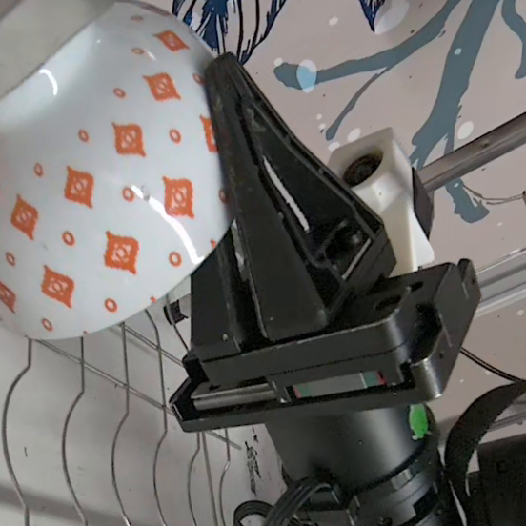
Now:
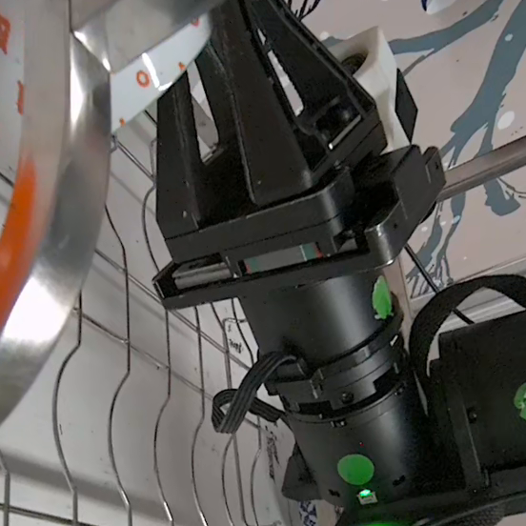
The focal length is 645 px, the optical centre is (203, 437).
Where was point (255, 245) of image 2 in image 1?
moved
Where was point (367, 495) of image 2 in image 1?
moved
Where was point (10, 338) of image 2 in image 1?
out of view
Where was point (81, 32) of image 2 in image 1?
out of view
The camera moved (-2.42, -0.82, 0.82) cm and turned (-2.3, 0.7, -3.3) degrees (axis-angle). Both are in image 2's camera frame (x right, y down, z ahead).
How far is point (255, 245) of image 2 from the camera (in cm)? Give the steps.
Match in image 1: it moved, so can't triangulate
Estimated depth ≈ 21.9 cm
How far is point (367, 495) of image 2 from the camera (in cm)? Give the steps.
Match in image 1: it moved, so can't triangulate
Estimated depth ≈ 26.8 cm
